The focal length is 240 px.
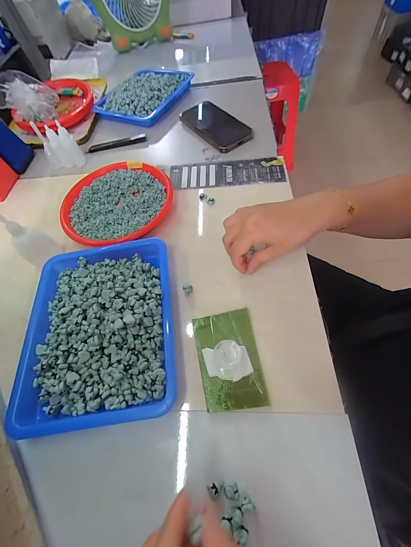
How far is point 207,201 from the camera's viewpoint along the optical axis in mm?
387

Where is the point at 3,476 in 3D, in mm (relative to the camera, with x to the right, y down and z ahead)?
(-184, 185, 214)

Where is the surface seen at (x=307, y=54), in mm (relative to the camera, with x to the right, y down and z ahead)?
(764, -1633, 1761)

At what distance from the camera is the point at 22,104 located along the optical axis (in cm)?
49.8

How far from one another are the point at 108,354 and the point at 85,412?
0.184 ft

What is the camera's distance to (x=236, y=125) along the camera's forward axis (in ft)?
1.58

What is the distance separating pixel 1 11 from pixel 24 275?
0.69 metres

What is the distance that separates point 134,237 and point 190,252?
0.08 meters

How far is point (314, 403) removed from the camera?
236mm

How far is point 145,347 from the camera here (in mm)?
258

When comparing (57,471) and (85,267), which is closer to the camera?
(57,471)

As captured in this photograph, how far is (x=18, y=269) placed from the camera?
0.35m

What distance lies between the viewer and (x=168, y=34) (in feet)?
2.62

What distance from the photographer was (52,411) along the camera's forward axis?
24.4cm

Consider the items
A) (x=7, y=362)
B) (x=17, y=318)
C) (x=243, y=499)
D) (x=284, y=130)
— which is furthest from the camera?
(x=284, y=130)

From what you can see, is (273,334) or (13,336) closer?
(273,334)

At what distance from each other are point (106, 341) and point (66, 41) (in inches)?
46.05

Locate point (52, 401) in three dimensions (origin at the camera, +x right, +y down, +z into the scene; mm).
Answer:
(-162, 136, 250)

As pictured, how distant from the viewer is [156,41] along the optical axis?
2.608 ft

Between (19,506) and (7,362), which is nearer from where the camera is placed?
(19,506)

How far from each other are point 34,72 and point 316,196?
2.832ft

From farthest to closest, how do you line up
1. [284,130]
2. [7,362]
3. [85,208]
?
[284,130], [85,208], [7,362]

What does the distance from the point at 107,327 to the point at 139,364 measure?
0.06 meters
